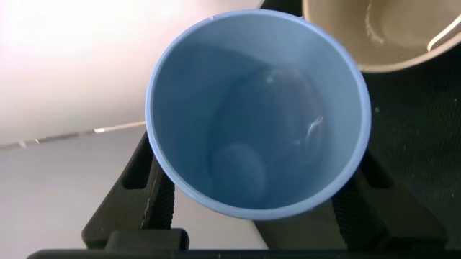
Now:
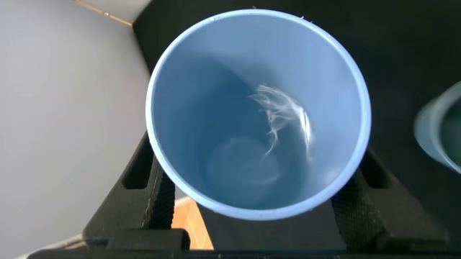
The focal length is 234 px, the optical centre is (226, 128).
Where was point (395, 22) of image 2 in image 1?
out of view
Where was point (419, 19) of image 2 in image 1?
out of view
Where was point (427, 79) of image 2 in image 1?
out of view
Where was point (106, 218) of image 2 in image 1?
on the gripper
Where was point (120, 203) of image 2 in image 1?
on the gripper
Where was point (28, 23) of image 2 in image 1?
[91, 193]
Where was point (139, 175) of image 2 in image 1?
on the gripper
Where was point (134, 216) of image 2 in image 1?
on the gripper
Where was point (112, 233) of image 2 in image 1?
on the gripper
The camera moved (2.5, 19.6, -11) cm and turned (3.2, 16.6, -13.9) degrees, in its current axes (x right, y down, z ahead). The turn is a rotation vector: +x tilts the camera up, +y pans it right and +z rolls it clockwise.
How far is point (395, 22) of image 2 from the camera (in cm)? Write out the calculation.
Same point in image 1: out of view, so can't triangulate
Depth by eye ≈ 25.2 cm
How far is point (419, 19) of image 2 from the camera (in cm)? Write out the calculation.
Same point in image 1: out of view, so can't triangulate
Depth by eye ≈ 24.1 cm
